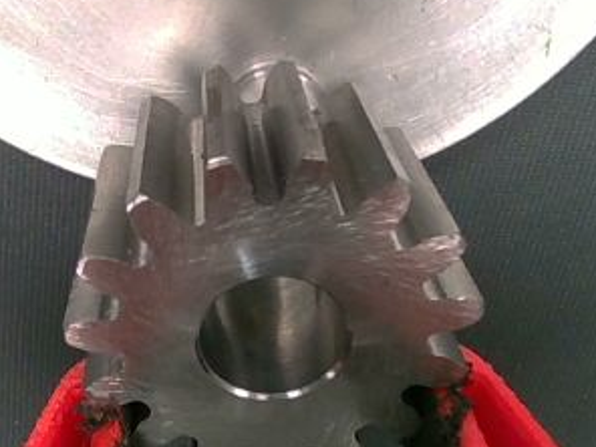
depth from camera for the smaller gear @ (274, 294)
It's 3.5 inches away.
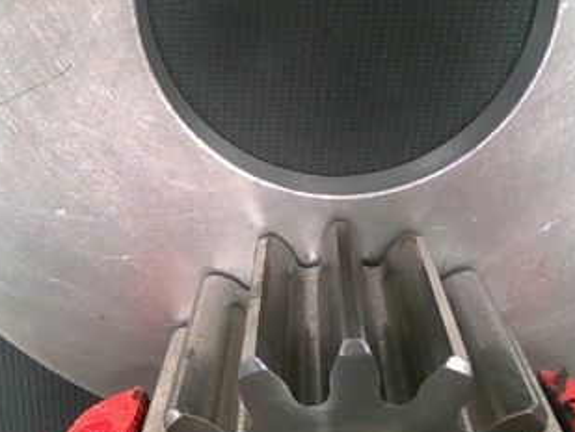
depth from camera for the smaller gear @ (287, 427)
It's 2.8 inches away.
